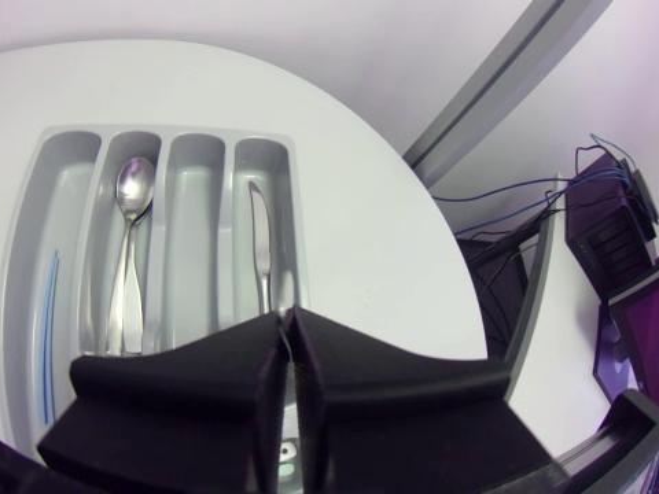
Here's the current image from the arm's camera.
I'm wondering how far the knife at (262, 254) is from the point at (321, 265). 6.7 cm.
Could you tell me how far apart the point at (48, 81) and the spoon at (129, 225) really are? 32.7 cm.
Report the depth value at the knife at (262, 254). 31.1 cm.
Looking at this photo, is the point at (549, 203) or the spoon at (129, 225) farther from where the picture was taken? The point at (549, 203).
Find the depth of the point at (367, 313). 33.7 cm.
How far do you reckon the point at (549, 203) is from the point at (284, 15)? 75.7 cm.
